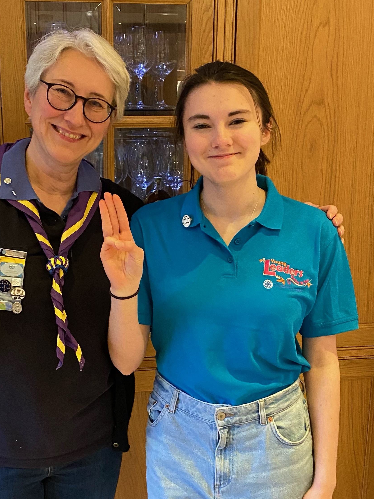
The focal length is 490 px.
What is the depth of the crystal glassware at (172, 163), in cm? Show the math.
Endpoints: (174, 144), (173, 195)
Actual size ≈ 17.4 cm
Size in the image = √((174 - 173)² + (195 - 144)²) = 51 px
Depth = focal length · actual size / size in the image = 490 · 17.4 / 51 = 167.2 cm
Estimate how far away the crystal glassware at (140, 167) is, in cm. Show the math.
Endpoints: (136, 137), (144, 197)
Actual size ≈ 20.7 cm
Size in the image = √((144 - 136)² + (197 - 137)²) = 61 px
Depth = focal length · actual size / size in the image = 490 · 20.7 / 61 = 166.3 cm
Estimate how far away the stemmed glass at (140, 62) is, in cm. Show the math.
Endpoints: (138, 25), (138, 109)
Actual size ≈ 27.6 cm
Size in the image = 109 - 25 = 84 px
Depth = focal length · actual size / size in the image = 490 · 27.6 / 84 = 161.0 cm
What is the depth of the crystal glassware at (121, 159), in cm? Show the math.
Endpoints: (121, 135), (120, 183)
Actual size ≈ 16.2 cm
Size in the image = √((121 - 120)² + (183 - 135)²) = 48 px
Depth = focal length · actual size / size in the image = 490 · 16.2 / 48 = 165.4 cm
